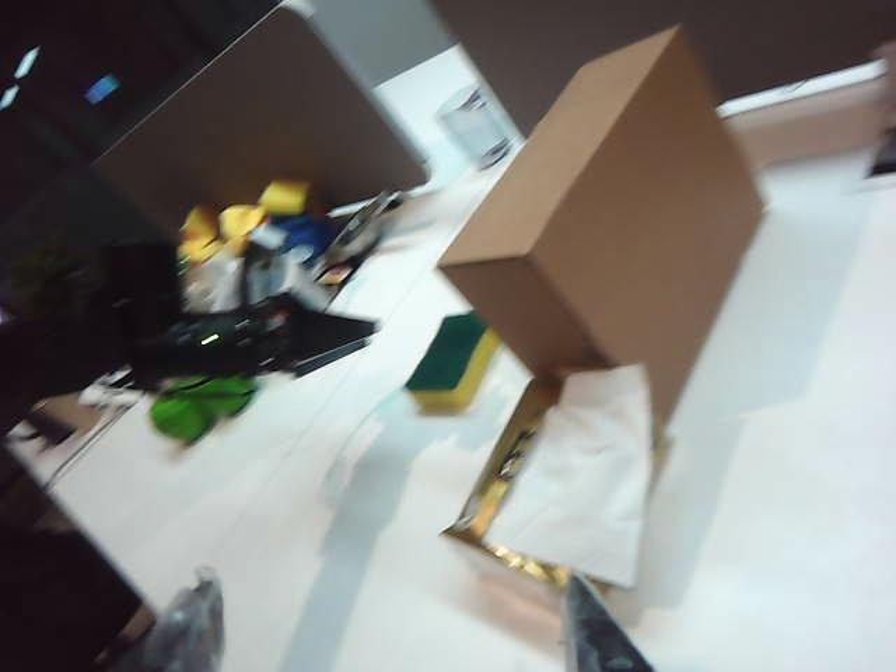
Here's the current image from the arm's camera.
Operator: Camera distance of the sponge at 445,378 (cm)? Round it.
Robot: about 59 cm
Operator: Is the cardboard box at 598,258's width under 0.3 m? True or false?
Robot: true
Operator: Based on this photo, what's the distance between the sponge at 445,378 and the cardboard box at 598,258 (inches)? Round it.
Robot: about 10 in
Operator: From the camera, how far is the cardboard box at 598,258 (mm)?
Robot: about 390 mm
